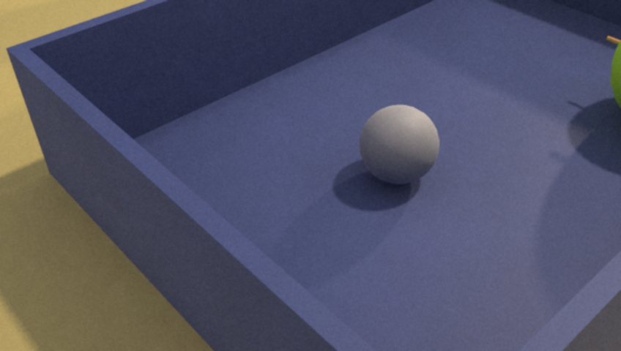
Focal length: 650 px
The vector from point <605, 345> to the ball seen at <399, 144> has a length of 12.6 centimetres.
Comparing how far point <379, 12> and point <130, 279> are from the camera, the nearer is point <130, 279>.
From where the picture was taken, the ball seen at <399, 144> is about 30.7 centimetres away.
